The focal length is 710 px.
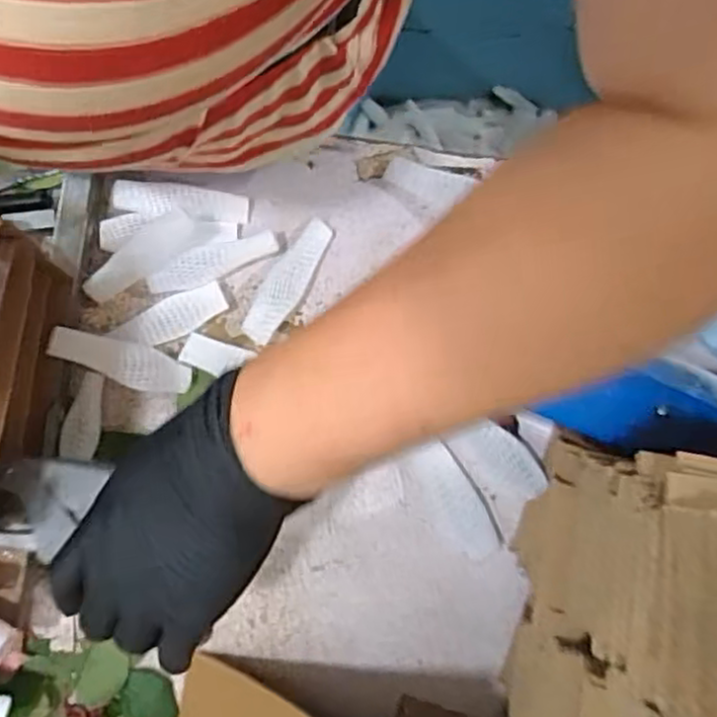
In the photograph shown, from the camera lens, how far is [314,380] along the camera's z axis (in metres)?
0.249

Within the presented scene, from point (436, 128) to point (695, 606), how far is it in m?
1.211

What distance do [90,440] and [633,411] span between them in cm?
34.2

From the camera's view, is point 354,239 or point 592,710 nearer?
point 592,710

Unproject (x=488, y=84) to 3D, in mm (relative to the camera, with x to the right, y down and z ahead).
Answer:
(245, -525, 1345)

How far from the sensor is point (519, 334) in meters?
0.220

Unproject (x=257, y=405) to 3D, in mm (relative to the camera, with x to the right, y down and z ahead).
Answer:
(-37, 16, 261)

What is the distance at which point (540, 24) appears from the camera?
128.5cm

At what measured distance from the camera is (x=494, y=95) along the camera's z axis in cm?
134.0

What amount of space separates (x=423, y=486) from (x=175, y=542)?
0.716ft

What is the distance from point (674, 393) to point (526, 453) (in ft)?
0.309

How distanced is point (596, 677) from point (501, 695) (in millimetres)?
129

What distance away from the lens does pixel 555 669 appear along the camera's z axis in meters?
0.401

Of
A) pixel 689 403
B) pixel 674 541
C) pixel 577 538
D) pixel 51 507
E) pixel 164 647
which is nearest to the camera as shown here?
pixel 674 541

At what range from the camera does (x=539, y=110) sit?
50.42 inches

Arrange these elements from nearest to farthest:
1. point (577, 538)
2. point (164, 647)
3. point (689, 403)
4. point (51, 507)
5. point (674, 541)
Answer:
point (674, 541), point (164, 647), point (51, 507), point (577, 538), point (689, 403)

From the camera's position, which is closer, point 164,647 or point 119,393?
point 164,647

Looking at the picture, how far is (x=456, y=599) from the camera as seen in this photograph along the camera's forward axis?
47.3cm

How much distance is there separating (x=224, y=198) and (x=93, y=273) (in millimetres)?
100

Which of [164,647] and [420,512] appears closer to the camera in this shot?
[164,647]

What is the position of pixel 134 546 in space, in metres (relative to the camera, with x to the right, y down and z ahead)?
(-0.093, 0.077, 0.296)

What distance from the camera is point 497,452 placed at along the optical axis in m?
0.482

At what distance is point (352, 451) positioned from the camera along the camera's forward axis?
25.4 cm
